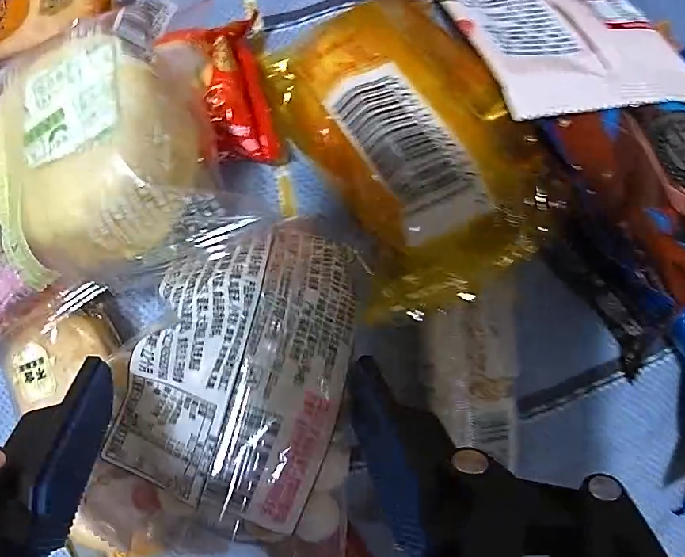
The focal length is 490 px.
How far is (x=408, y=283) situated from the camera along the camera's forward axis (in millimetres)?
121

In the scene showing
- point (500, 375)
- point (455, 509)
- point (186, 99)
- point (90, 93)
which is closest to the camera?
point (455, 509)

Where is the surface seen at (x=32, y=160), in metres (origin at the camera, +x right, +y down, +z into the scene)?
(-0.073, -0.028, 0.096)

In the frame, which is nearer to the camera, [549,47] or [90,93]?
[90,93]

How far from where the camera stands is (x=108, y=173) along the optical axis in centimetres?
9.6

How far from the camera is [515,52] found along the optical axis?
0.444ft

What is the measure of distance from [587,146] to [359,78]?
0.233ft

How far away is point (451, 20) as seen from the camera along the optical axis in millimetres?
149

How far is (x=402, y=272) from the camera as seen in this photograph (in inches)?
4.71

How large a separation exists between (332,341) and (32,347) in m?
0.089

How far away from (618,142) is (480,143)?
0.049 metres

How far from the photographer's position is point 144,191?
0.100m

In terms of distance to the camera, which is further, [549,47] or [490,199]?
[549,47]

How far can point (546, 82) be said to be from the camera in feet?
0.424

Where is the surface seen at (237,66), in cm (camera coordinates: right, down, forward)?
(-3.2, -6.9, 14.6)

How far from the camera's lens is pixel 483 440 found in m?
0.141

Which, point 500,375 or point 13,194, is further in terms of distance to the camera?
point 500,375

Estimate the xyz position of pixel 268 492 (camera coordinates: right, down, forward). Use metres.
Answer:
(-0.015, 0.048, 0.101)

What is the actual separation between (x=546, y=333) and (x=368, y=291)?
0.254 feet

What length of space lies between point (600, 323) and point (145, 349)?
0.153 meters

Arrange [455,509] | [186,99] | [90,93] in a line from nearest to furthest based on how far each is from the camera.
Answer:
[455,509], [90,93], [186,99]

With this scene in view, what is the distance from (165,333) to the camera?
0.106m
